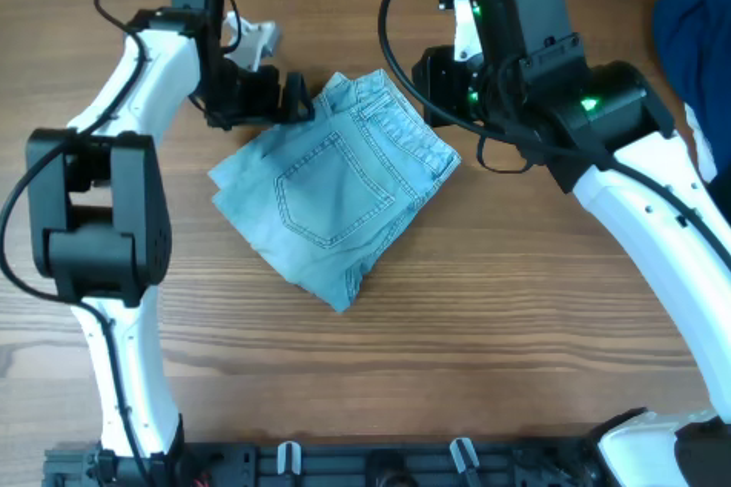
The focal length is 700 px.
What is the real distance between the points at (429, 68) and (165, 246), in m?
0.269
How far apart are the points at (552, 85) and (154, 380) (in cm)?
43.5
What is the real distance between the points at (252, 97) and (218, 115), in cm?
5.6
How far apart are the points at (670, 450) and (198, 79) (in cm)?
53.5
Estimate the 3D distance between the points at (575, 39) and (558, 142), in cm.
8.7
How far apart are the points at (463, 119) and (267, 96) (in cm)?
29.3
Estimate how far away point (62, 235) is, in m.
0.543
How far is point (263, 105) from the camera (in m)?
0.837
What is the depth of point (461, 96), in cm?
60.5
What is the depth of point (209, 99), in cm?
80.9
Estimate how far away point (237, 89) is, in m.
0.820
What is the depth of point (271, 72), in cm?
84.0
